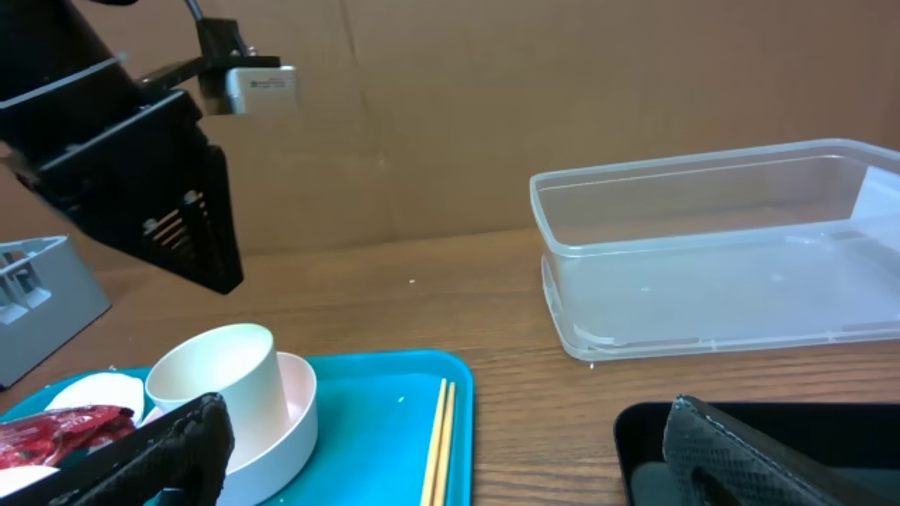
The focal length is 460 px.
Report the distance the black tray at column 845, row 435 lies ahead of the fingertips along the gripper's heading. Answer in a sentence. Along the tool axis, the black tray at column 845, row 435 sits beyond the tool tip by 4 inches.
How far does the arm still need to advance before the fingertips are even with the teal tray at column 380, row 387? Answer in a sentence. Along the tool axis, the teal tray at column 380, row 387 sits beyond the tool tip by 9 inches.
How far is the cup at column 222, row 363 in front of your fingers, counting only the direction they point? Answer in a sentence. The along-axis distance from the fingertips to the cup at column 222, row 363 works out to 7 inches.
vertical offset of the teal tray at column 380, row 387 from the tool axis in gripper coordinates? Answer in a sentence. The TCP, moving up or down in the end effector's frame to center on the teal tray at column 380, row 387, needs to go 7 inches down.
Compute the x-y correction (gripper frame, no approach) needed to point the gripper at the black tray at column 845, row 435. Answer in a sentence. The alignment correction needed for the black tray at column 845, row 435 in the gripper frame is 9 inches right and 5 inches down.
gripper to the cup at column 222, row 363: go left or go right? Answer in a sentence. Relative to my fingers, the cup at column 222, row 363 is on my left.
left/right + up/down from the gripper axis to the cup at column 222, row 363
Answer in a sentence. The in-plane displacement from the gripper axis to the cup at column 222, row 363 amounts to 6 inches left and 5 inches down.
